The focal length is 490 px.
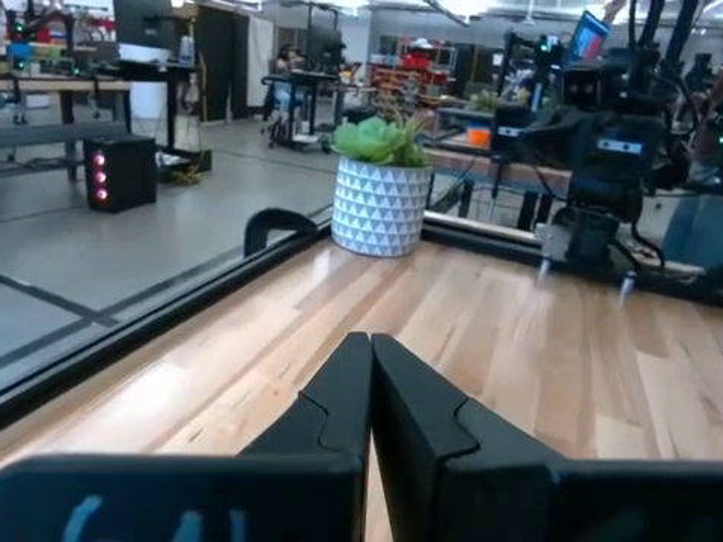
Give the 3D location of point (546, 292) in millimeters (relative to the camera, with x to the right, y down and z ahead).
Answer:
(238, 29, 647)

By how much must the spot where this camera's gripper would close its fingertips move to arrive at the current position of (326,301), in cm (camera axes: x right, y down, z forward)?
(-4.3, 1.4, 43.2)

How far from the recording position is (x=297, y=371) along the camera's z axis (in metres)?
0.41

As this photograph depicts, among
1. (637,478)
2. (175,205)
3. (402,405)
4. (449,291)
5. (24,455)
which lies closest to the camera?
(637,478)

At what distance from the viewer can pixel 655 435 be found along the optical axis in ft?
1.30

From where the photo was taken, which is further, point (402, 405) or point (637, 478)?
point (402, 405)

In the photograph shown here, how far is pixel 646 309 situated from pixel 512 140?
27.4 cm

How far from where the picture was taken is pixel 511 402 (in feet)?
1.35

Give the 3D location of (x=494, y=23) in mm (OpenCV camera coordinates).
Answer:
(1130, -2112, 4235)

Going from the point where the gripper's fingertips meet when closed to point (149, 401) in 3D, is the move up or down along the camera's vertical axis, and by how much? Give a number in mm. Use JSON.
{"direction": "down", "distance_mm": 76}

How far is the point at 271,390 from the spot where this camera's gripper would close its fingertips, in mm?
292

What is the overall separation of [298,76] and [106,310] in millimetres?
3474

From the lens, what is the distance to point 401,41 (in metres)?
4.52

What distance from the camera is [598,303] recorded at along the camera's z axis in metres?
0.64

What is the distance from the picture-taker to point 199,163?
4.45 metres

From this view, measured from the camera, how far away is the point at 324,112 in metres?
5.13

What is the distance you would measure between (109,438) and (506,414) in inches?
11.60

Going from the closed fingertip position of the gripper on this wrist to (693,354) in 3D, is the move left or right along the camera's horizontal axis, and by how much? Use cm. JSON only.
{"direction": "right", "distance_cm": 34.6}

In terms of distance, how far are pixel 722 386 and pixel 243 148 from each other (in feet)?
17.47

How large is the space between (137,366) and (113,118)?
4.28 m

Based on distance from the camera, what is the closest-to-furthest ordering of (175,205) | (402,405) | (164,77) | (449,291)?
(402,405) < (449,291) < (175,205) < (164,77)

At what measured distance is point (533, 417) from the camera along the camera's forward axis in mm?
395

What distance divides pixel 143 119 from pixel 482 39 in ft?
10.37

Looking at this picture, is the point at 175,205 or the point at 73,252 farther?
the point at 175,205

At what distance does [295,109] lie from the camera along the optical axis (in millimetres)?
5141

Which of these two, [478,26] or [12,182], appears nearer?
[12,182]

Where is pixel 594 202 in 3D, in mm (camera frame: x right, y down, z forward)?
(316, -93, 683)
